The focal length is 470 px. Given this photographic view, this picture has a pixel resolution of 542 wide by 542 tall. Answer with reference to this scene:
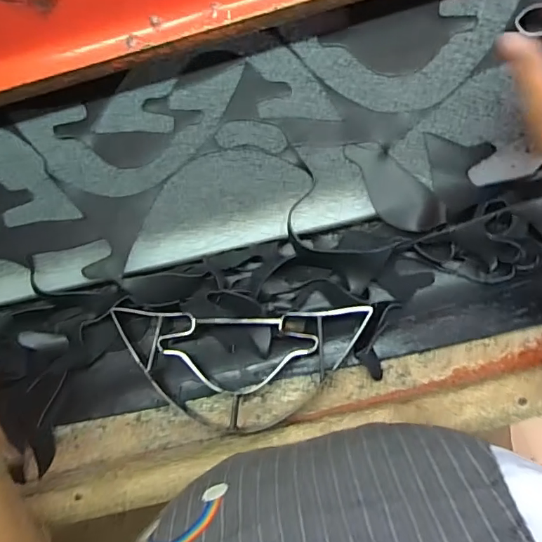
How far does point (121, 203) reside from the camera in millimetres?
496

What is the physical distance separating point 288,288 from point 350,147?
0.160 metres

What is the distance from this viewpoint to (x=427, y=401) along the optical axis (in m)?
0.444

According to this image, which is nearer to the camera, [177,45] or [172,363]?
[177,45]

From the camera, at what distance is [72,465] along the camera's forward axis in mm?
491

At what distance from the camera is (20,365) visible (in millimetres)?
507

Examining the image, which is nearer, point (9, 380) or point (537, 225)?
point (537, 225)

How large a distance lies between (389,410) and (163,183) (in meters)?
0.323

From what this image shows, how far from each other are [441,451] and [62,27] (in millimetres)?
487

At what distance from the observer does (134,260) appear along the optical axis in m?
0.489

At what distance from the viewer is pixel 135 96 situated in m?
0.503

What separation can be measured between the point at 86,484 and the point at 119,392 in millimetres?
93

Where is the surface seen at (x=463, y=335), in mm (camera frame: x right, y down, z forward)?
(193, 65, 471)

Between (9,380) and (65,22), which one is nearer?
(65,22)

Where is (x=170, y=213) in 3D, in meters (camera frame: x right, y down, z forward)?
(-0.106, -0.060, 0.494)

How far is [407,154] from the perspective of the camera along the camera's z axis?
1.556 ft

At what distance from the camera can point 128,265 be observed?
0.488 m

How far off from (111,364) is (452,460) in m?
0.370

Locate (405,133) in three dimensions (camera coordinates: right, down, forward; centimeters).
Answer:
(13.7, -14.0, 47.7)

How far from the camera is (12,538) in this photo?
1.250ft

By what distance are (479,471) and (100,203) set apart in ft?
1.386
